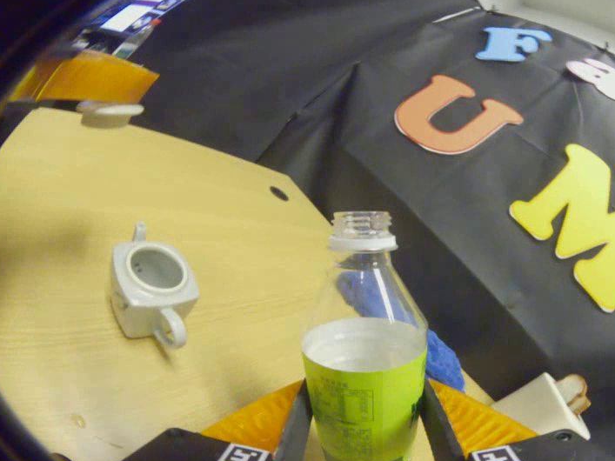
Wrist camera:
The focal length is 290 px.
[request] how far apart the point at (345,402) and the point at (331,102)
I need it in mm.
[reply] 1047
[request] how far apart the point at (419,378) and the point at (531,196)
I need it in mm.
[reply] 639
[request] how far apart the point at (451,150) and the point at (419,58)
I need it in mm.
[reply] 514
